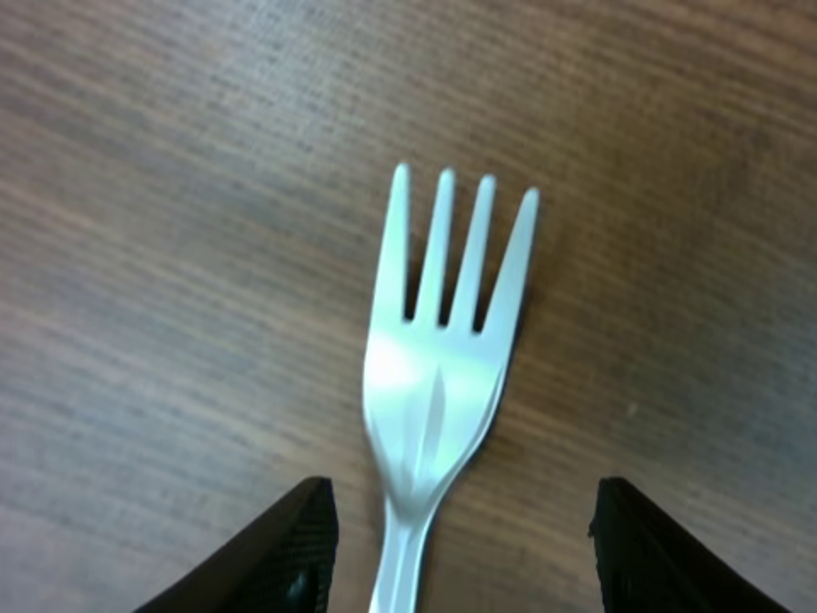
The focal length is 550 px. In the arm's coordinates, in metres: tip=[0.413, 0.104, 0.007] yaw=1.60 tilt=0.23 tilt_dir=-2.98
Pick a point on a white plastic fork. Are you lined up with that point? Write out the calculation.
White plastic fork: pixel (433, 365)
Going straight down, the gripper lands at: (469, 460)
Error right in the image ~ -0.007 m
Error up in the image ~ 0.020 m
Image right, in the arm's axes = (cos(yaw), sin(yaw)) = (cos(1.60), sin(1.60)) = (-0.029, 1.000)
Image up, in the arm's axes = (-sin(yaw), cos(yaw)) = (-1.000, -0.029)
Move = error right * image right + error up * image up = -0.007 * (-0.029, 1.000) + 0.020 * (-1.000, -0.029) = (-0.020, -0.008) m
Target = tip + move = (0.413, 0.104) + (-0.020, -0.008) = (0.393, 0.096) m
Length of the move = sqrt((-0.020)**2 + (-0.008)**2) = 0.022 m
Lined up (within 0.02 m)? 0.022 >= 0.02, so no
